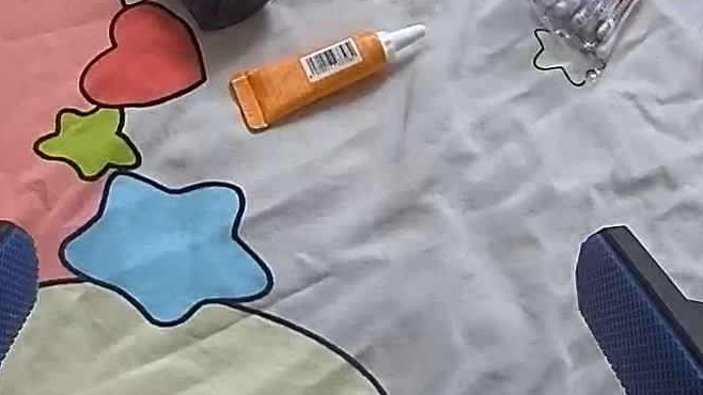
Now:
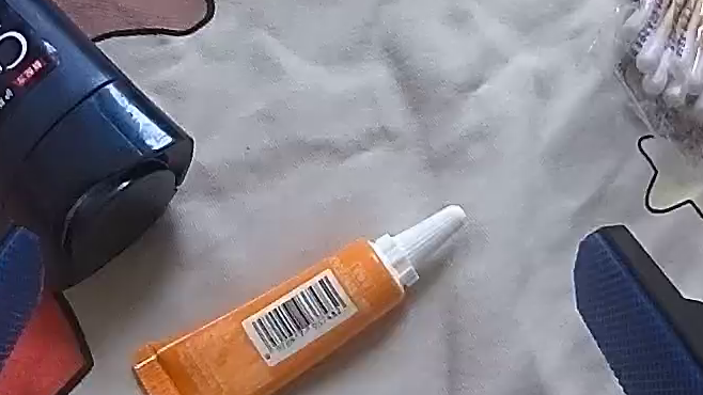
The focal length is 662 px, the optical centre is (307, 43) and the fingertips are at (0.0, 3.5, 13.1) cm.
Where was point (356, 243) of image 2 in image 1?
[367, 31]
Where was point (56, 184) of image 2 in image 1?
out of view
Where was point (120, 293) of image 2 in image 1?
[229, 45]
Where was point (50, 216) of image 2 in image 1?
out of view
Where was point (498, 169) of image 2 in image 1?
[448, 18]
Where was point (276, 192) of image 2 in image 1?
[325, 9]
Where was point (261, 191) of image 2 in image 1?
[317, 7]
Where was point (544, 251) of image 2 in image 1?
[469, 70]
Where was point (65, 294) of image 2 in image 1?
[198, 37]
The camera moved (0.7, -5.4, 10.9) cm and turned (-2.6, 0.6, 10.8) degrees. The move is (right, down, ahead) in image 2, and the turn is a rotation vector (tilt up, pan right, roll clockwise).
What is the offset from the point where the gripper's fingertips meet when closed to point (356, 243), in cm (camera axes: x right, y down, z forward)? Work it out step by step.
In image 1: (367, 31)
Lens distortion: small
With the camera's turn undone = (367, 31) rotated by (2.6, -0.6, -10.8) degrees = (354, -9)
Shift in y = -9 − 243 = -252 px
Pixels from centre = -9 − 43 = -52 px
Depth = (focal length × move down − pixels from centre × move ahead) ÷ shift = (662 × (-5.4) − (-52) × 10.9) ÷ (-252) = (-3574.8 − (-566.8)) ÷ (-252) = -3008 ÷ (-252) = 11.9 cm
Right of the camera = (x − centre x) × depth ÷ focal length = (356 − 307) × 11.9 ÷ 662 = 0.9 cm
Down from the camera = (y − centre y) × depth ÷ focal length = (243 − 43) × 11.9 ÷ 662 = 3.6 cm
Offset = (right, down, depth) − fingertips = (0.9, 3.6, 11.9) − (0.0, 3.5, 13.1) = (0.9, 0.1, -1.2) cm
Between the fingers? yes
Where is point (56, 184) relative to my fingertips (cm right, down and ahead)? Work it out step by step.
In image 1: out of view, so can't triangulate
Estimated depth ≈ 11.3 cm
Right of the camera ≈ -4.6 cm
Down from the camera ≈ 2.6 cm
Offset = (right, down, depth) − fingertips = (-4.6, 2.6, 11.3) − (0.0, 3.5, 13.1) = (-4.6, -0.9, -1.8) cm
Between the fingers? maybe
